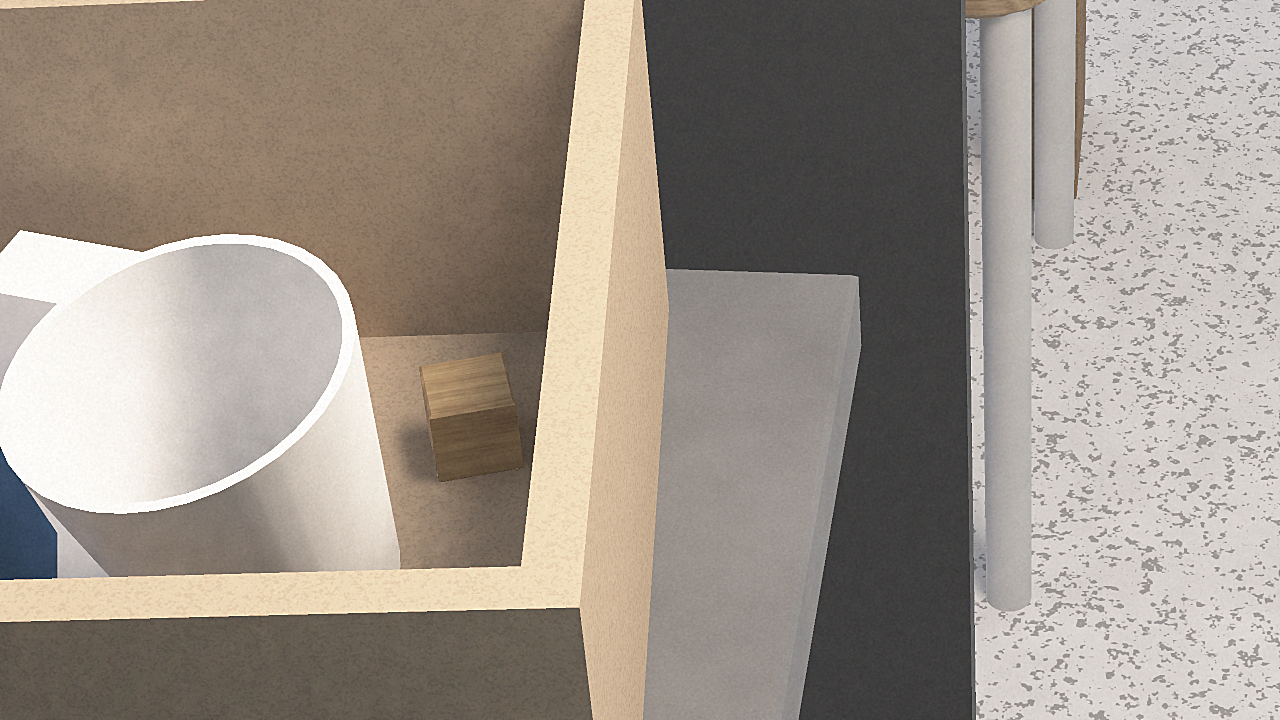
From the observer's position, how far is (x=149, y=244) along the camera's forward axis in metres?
0.908

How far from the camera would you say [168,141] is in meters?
0.885

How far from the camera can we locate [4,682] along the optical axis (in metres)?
0.674

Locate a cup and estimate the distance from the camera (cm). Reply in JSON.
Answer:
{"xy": [201, 408], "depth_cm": 78.9}

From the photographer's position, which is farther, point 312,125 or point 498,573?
point 312,125

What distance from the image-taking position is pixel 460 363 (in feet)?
2.864

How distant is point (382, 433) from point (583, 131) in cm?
13.8

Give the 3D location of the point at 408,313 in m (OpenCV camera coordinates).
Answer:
(-0.067, -0.014, 0.919)

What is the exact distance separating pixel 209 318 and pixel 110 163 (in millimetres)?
132

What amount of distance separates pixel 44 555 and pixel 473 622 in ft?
0.598

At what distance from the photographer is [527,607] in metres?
0.654

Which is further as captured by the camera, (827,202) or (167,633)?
(827,202)

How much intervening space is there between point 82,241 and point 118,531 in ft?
0.695

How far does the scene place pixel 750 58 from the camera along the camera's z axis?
47.02 inches

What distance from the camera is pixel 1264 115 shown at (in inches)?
92.70

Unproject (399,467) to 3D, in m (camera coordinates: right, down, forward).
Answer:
(-0.067, 0.030, 0.877)

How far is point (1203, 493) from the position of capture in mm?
2024
